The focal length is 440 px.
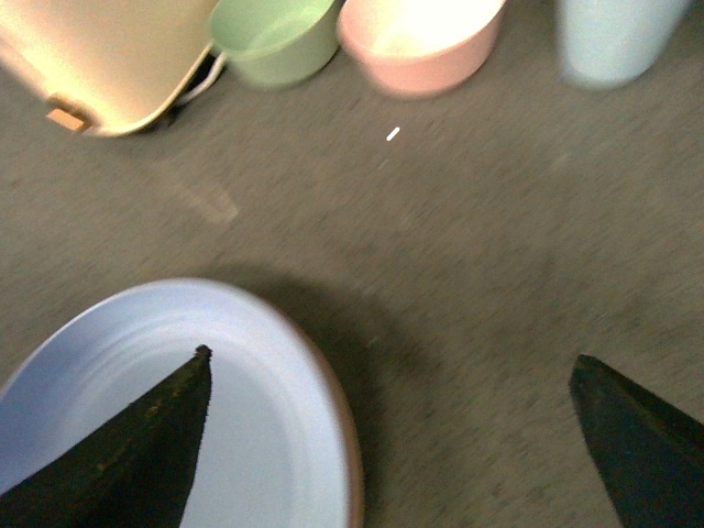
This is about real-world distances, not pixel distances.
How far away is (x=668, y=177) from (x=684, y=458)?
0.226 metres

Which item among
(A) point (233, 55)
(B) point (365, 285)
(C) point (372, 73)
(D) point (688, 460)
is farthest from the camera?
(A) point (233, 55)

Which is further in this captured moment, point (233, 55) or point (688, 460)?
point (233, 55)

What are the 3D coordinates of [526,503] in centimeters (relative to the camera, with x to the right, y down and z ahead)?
(7.8, 10.5, 19.6)

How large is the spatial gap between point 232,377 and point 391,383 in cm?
8.8

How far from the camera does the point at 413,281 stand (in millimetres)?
259

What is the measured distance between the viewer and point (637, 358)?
0.684 ft

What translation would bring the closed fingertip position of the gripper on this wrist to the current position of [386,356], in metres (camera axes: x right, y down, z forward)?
(0.011, 0.026, 0.144)

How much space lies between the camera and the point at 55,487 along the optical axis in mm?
60

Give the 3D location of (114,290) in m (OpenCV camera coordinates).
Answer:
(-0.177, 0.016, 0.325)

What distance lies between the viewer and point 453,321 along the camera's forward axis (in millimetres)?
242

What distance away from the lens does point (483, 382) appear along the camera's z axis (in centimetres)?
22.4

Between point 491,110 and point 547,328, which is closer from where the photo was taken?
point 547,328

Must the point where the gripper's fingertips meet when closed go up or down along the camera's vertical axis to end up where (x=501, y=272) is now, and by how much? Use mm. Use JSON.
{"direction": "up", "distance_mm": 21}

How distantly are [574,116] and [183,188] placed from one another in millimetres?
288

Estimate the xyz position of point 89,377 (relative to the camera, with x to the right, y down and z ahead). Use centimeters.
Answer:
(-15.9, 6.6, 26.3)

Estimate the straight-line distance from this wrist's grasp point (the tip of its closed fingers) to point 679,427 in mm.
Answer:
55

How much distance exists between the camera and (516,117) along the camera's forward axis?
0.288m

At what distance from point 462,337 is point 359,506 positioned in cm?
9.9

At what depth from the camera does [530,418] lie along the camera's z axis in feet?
0.691

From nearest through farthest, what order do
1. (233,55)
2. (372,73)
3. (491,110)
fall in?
(491,110) < (372,73) < (233,55)

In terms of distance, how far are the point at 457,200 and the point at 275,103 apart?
181 mm

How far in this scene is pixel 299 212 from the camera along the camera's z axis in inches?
12.01

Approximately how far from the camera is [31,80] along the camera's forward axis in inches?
13.05

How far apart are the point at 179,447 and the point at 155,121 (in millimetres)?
364

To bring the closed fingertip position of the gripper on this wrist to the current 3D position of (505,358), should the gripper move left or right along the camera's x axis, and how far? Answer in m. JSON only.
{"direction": "right", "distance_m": 0.071}
